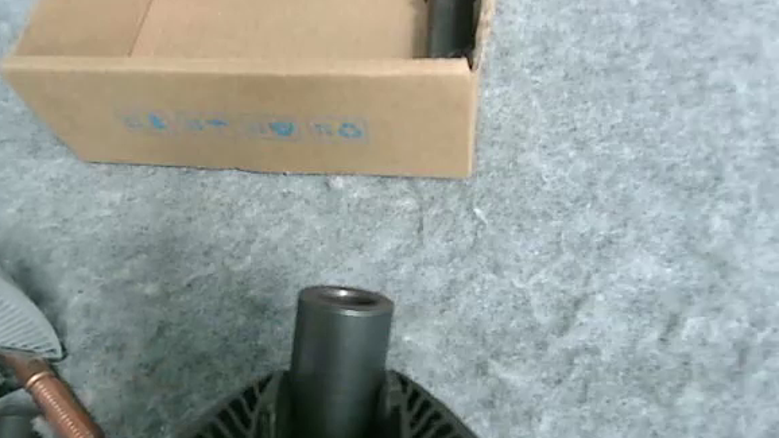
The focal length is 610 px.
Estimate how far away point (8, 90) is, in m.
0.26
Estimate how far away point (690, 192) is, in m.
0.19
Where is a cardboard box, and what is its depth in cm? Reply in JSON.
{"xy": [255, 127], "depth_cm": 19.8}
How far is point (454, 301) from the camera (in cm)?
18.8
